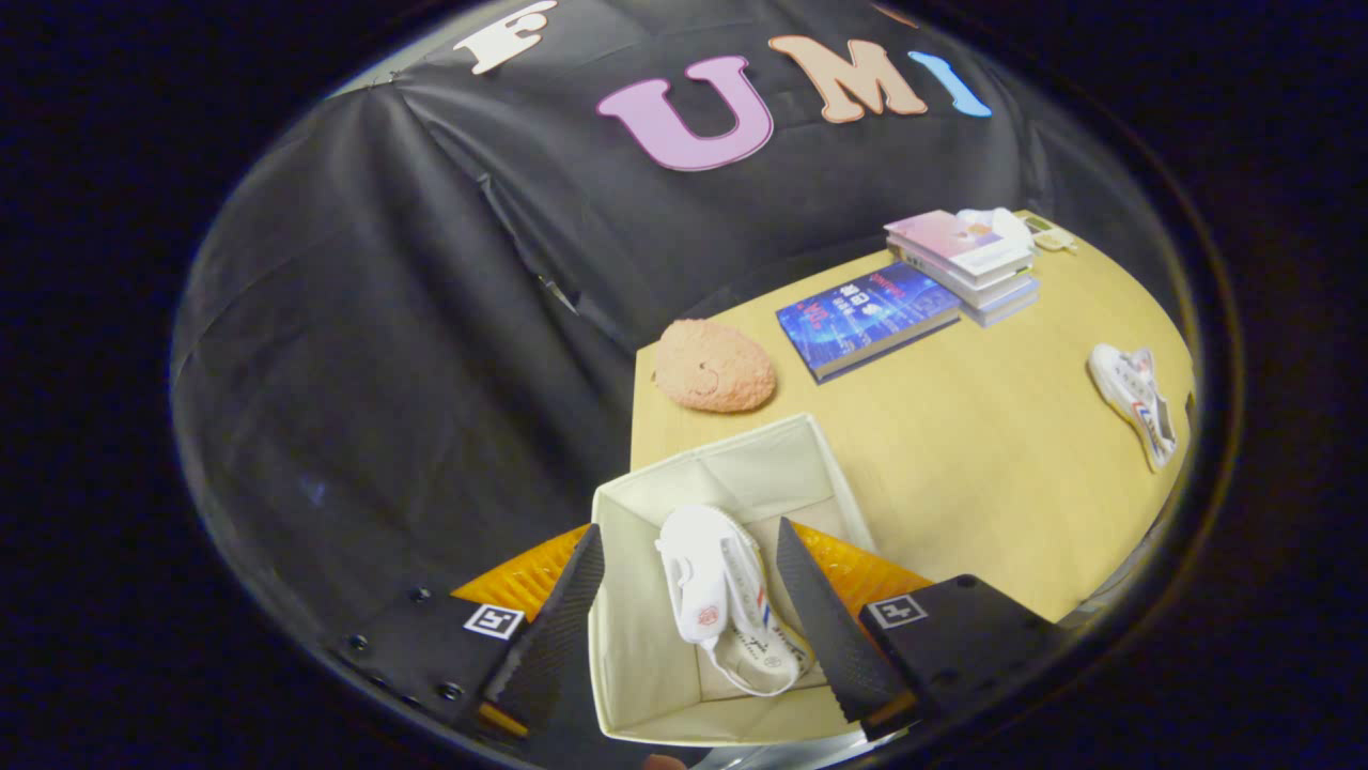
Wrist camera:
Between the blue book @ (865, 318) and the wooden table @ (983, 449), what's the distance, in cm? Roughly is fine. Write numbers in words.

twenty-seven centimetres

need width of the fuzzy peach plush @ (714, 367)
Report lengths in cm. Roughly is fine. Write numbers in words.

seventeen centimetres

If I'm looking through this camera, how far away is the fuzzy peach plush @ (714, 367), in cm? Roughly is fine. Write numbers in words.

forty-four centimetres

